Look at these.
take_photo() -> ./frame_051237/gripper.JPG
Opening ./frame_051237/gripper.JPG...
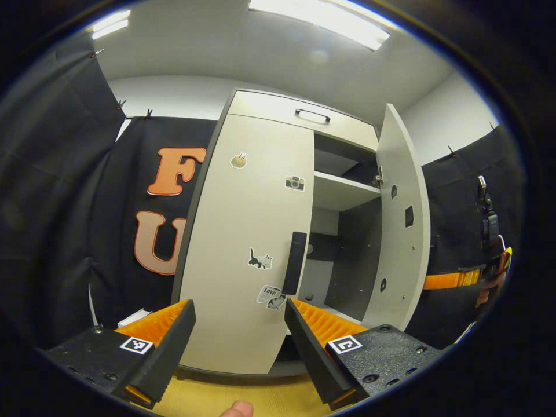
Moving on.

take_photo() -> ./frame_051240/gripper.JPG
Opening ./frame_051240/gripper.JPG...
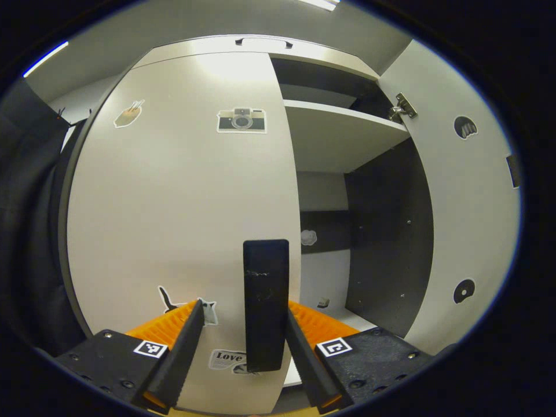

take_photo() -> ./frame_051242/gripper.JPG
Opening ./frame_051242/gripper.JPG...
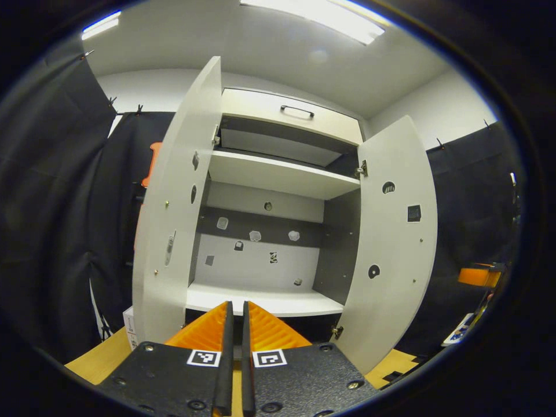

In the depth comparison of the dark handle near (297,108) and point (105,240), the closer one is the dark handle near (297,108).
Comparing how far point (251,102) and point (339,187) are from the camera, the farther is point (339,187).
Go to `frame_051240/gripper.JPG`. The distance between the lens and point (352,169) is 459 millimetres.
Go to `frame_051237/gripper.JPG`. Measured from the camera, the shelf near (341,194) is 562 millimetres away.
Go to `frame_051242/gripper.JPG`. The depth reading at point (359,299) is 426 millimetres.
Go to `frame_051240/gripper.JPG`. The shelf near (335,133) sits 266 millimetres from the camera.
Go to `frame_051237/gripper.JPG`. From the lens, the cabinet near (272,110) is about 492 millimetres away.
